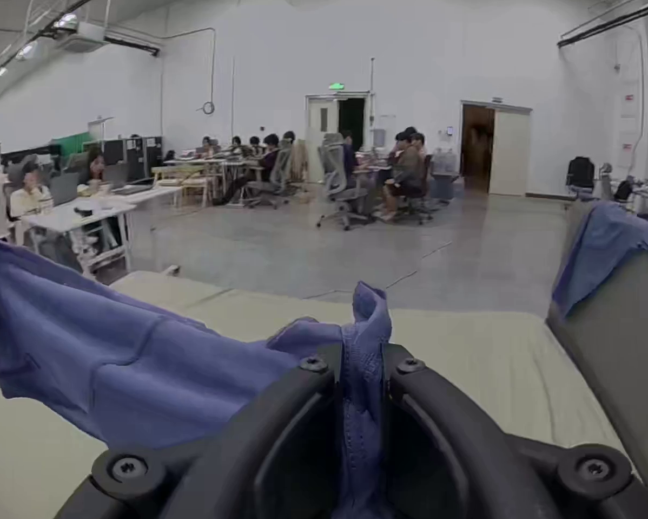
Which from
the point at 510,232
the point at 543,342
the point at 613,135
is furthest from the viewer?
the point at 613,135

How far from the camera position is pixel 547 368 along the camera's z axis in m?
0.789

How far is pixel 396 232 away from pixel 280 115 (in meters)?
4.612

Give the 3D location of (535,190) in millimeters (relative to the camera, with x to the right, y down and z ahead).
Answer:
(4924, -1482, 5885)

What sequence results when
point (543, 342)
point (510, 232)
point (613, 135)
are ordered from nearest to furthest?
1. point (543, 342)
2. point (510, 232)
3. point (613, 135)

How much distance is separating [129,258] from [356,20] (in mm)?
6753

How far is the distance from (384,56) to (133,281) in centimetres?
664.0

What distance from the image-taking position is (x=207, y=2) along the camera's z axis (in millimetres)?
5986

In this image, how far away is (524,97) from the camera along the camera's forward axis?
516.3 centimetres

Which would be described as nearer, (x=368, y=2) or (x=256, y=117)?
(x=368, y=2)

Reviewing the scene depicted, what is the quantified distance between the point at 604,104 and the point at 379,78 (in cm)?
569.6

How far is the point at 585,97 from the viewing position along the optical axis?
4.648 meters

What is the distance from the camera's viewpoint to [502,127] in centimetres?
558.3

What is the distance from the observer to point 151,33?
21.758ft

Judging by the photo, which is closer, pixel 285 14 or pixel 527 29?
pixel 527 29

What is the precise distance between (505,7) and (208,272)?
7.795 meters

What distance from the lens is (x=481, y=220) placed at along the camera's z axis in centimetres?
443.5

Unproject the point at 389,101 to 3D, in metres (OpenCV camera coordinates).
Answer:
(1.394, -3.453, 6.033)

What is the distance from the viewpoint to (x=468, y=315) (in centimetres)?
114.7

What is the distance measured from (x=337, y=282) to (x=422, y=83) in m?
5.402

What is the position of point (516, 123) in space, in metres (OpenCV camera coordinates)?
(4.289, -2.936, 5.459)

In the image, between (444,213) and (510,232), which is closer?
(510,232)

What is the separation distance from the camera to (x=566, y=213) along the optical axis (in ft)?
15.761
